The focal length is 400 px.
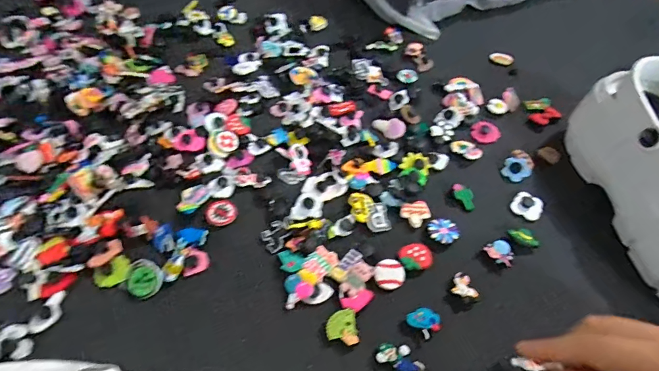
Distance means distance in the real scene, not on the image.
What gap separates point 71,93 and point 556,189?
51.7 centimetres

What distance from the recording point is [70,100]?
0.444 metres

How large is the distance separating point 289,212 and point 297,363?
128mm

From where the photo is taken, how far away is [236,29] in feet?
1.807

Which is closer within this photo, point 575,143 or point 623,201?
point 623,201

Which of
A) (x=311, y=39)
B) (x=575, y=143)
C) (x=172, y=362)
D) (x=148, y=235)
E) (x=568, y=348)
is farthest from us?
(x=311, y=39)

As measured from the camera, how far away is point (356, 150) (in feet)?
1.345

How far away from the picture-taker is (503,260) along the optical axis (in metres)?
0.329

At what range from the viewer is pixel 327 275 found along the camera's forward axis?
33.0 centimetres

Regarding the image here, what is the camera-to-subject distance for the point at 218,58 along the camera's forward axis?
19.74 inches

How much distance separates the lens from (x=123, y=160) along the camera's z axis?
1.297 feet

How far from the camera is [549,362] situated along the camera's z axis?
261 mm

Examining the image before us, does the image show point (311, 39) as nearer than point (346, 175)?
No

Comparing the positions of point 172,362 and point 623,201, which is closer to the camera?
point 172,362

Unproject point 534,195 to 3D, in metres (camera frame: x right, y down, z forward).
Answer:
(0.192, 0.009, 0.378)

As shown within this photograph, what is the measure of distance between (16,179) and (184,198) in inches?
6.50

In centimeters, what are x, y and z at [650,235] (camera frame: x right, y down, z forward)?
(24.7, 3.9, 31.0)

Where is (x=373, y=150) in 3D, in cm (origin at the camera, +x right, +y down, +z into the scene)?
(4.4, -3.5, 40.5)

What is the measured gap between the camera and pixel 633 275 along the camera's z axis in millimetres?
330

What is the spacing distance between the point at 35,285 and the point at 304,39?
0.395m

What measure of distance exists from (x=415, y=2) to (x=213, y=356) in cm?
45.3

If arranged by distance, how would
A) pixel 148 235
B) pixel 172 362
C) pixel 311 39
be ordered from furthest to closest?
pixel 311 39 → pixel 148 235 → pixel 172 362

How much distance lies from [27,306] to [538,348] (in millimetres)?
375
